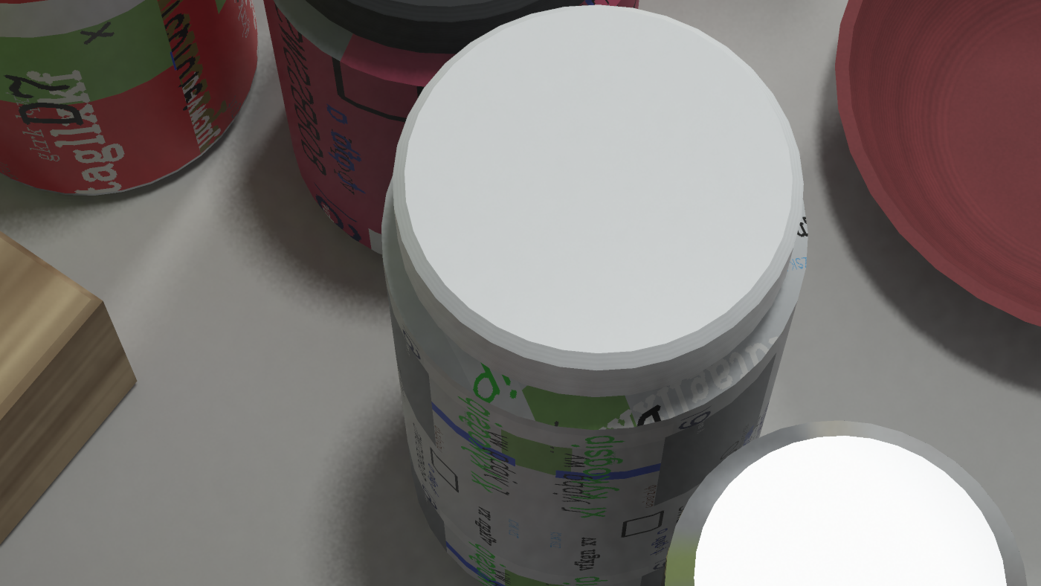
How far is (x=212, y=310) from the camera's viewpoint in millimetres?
478

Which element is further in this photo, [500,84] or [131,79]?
[131,79]

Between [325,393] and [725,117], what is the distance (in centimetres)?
15.1

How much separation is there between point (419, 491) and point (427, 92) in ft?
0.381

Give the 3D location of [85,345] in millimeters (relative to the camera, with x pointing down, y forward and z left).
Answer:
(10, 436, 87)

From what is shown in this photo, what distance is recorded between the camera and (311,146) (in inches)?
17.87

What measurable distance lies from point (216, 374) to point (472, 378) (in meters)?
0.135

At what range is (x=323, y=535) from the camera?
45.7cm

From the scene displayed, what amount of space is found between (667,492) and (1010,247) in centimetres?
13.3

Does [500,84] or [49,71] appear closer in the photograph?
[500,84]

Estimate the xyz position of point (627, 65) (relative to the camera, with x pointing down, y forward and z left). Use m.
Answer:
(-0.037, 0.353, -0.017)

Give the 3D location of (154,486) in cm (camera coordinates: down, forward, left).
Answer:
(4.1, 46.1, 7.8)

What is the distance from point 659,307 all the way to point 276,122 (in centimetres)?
18.5

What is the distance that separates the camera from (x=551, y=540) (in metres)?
0.401

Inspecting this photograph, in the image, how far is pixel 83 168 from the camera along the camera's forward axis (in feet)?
1.553

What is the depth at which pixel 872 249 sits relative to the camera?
484 mm

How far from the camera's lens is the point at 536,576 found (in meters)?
0.424

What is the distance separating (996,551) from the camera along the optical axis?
31.5 cm

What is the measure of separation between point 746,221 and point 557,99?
3.7cm

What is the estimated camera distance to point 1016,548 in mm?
319
